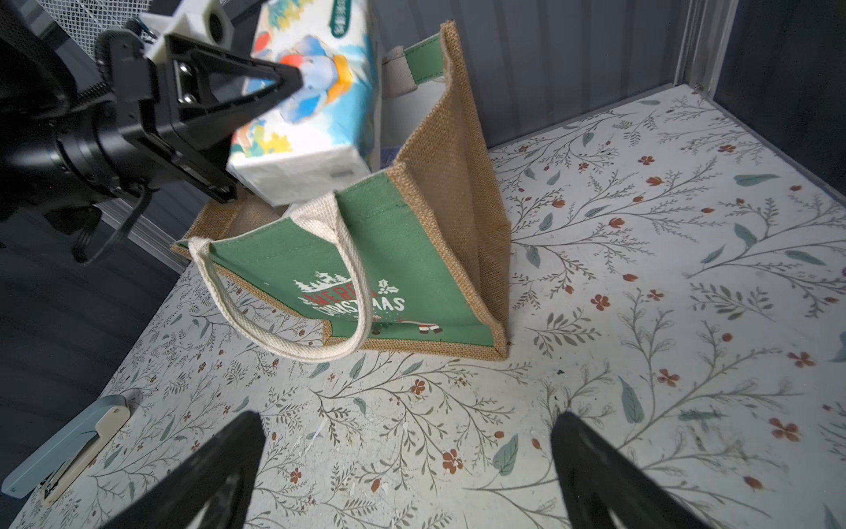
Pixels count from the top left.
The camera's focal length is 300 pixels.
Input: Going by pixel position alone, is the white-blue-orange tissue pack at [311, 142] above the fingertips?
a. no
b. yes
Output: b. yes
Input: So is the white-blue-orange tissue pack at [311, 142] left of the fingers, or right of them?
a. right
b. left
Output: b. left
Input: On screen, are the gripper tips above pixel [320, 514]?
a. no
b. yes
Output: b. yes
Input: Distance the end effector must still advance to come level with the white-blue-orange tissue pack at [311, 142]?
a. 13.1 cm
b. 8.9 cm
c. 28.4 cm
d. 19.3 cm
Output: a. 13.1 cm
